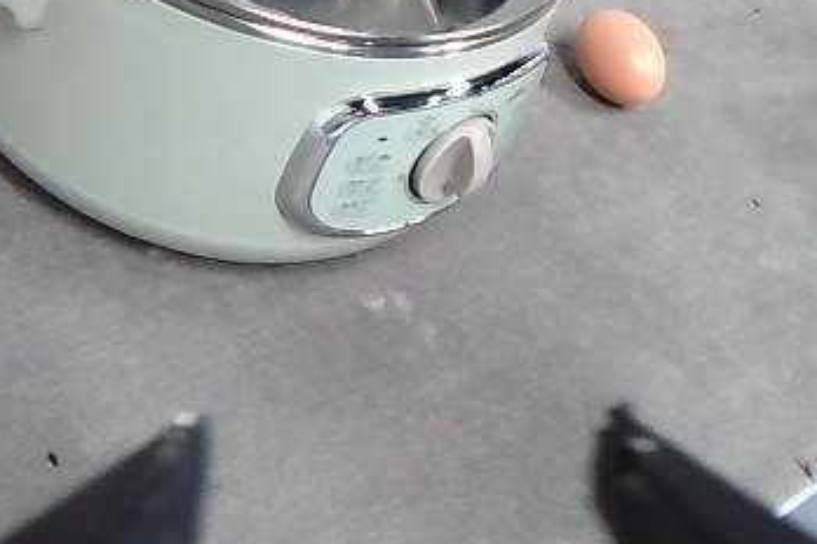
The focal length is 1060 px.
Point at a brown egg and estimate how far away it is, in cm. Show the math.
Location: (618, 55)
Endpoints: (620, 10), (620, 102)
Size in the image = 102 − 10 = 92 px
Actual size ≈ 5.1 cm
Distance = focal length × actual size ÷ size in the image = 1060 × 5.1 ÷ 92 = 58.8 cm
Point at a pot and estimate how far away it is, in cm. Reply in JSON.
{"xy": [233, 43], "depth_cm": 32.8}
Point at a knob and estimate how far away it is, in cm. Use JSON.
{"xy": [451, 167], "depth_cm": 39.5}
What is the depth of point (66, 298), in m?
0.403
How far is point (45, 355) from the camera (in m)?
0.387
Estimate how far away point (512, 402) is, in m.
0.444
